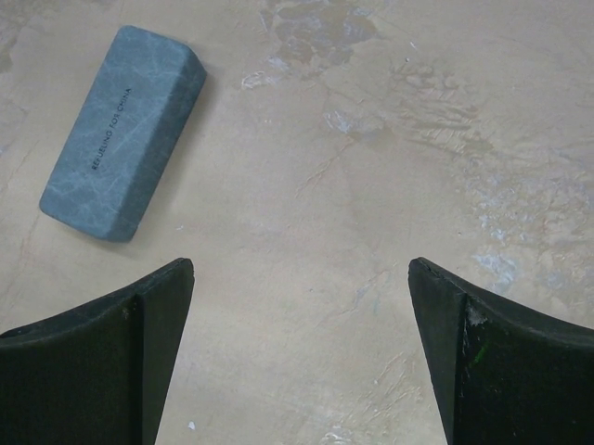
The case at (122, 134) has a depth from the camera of 27.0 centimeters.
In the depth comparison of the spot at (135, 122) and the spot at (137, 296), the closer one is the spot at (137, 296).
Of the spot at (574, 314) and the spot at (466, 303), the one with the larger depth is the spot at (574, 314).
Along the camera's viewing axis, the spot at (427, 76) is 27.9 centimeters out.
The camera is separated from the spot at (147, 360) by 10.6 centimeters.
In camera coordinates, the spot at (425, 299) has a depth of 13.3 centimeters.
